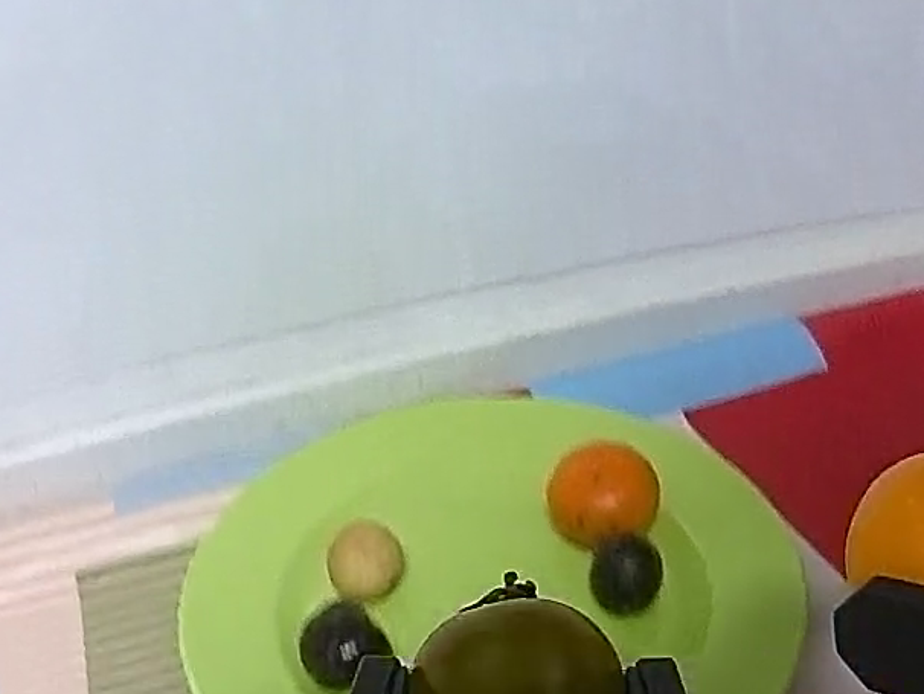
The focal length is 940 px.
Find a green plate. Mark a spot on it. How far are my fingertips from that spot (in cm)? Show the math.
Where the fingertips would meet: pixel (513, 690), depth ≈ 13.1 cm
Green plate: pixel (453, 475), depth ≈ 38.3 cm
Ahead = object depth - fingertip depth = 38.3 - 13.1 = 25.2 cm
Right of the fingertips ≈ -2.5 cm
Down from the fingertips ≈ -2.3 cm
Straight-line distance = √(ahead² + right² + down²) = √(25.2² + (-2.5)² + (-2.3)²) = 25.4 cm
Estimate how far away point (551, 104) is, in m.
0.380
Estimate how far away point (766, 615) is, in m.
0.308
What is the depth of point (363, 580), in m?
0.321
